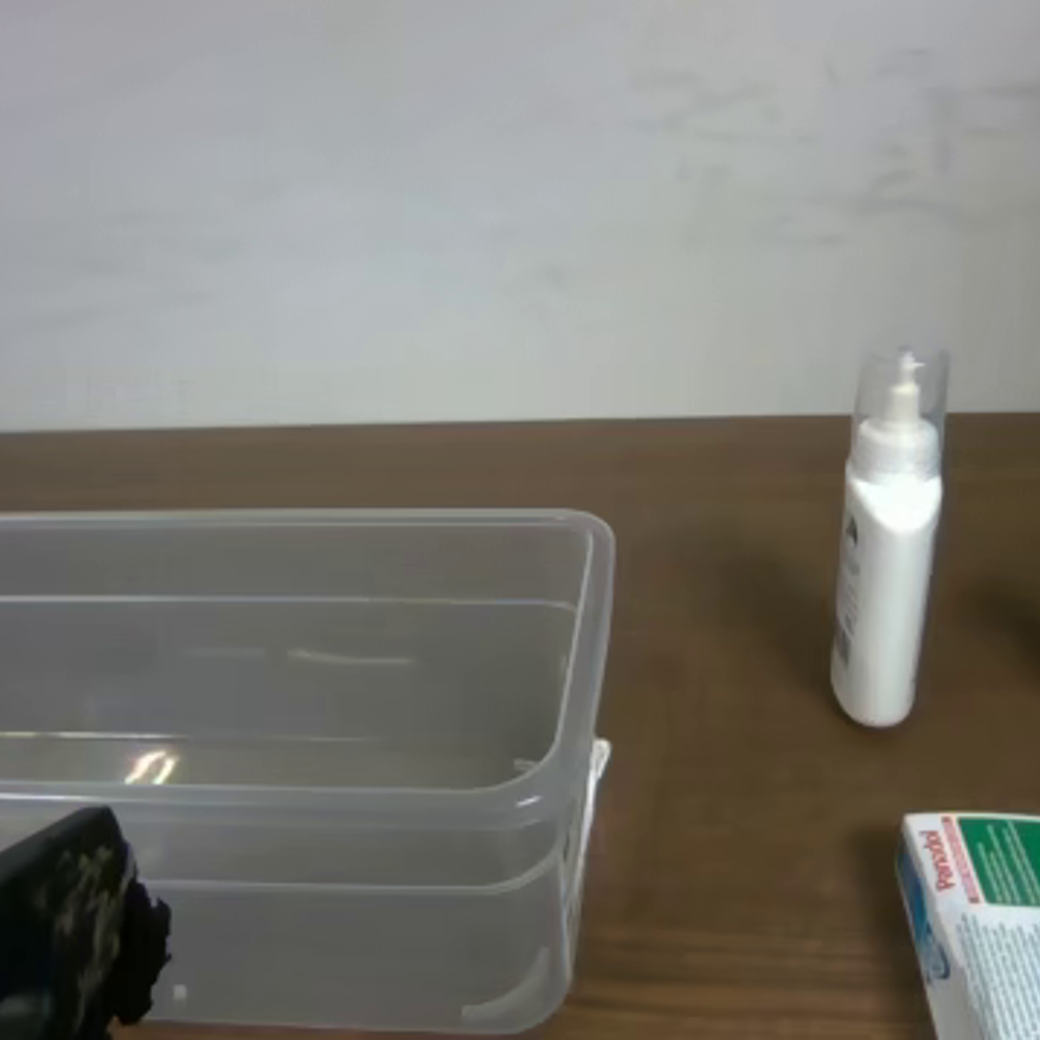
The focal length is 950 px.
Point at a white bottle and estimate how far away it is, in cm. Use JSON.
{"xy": [896, 489], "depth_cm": 30.8}
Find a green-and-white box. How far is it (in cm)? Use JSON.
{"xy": [1000, 870], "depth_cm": 25.7}
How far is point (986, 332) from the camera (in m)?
0.60
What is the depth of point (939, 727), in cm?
34.7
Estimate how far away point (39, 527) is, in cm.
32.9
